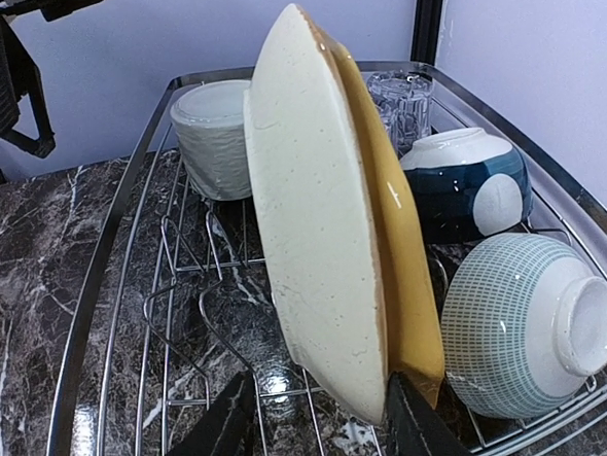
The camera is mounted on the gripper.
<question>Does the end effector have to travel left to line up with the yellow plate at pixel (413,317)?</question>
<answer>Nope.</answer>
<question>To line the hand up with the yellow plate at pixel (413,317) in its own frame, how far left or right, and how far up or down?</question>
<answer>Go 2.5 centimetres to the right and 2.1 centimetres up.</answer>
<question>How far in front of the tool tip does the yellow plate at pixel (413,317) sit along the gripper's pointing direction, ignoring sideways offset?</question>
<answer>0.8 centimetres or so.</answer>
